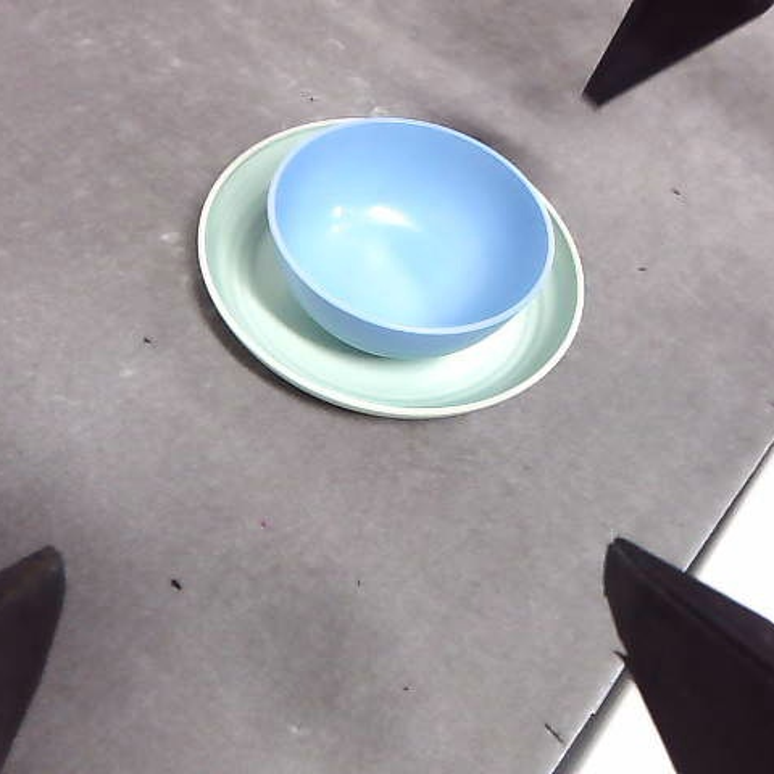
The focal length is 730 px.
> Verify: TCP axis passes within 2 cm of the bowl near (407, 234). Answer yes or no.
no
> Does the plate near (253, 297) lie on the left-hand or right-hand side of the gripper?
In the photo, the plate near (253, 297) is found to the left of the gripper.
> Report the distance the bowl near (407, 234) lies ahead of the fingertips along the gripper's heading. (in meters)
In the pointing direction, the distance still to close between the jaws and the bowl near (407, 234) is 0.302 m.
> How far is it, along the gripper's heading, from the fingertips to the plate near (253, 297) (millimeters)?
Projected onto the approach axis, the distance from the fingertips to the plate near (253, 297) comes to 253 mm.
